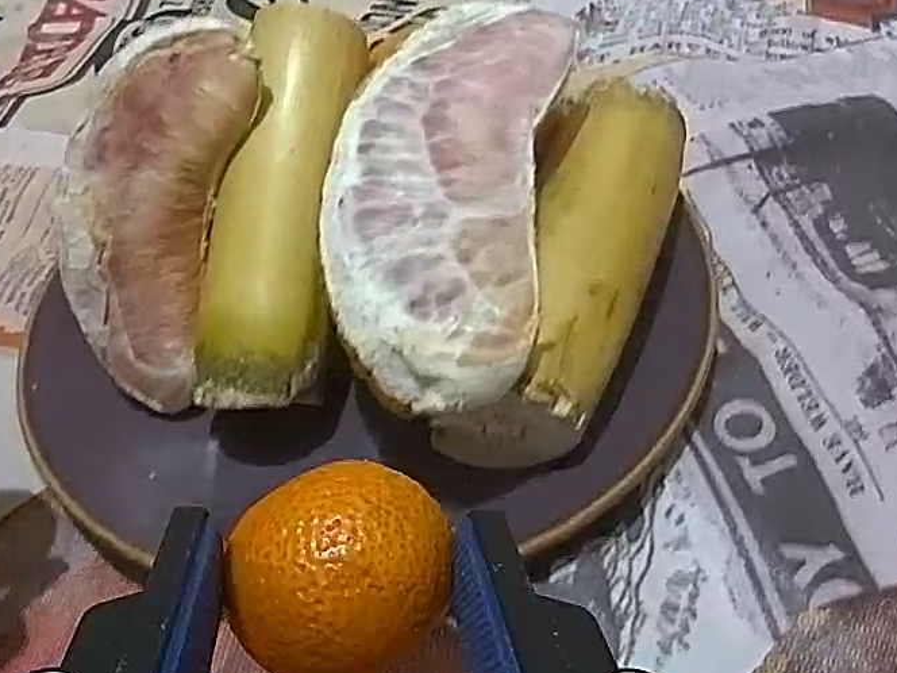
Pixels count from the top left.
(1) Before grasping, the arm should get the dark round plate near (118,465) into the image centre. Should the camera yaw right or left?
A) left
B) right
Solution: A)
(2) Does the dark round plate near (118,465) appear somewhere other than left of the photo's centre?
A) yes
B) no
Solution: B)
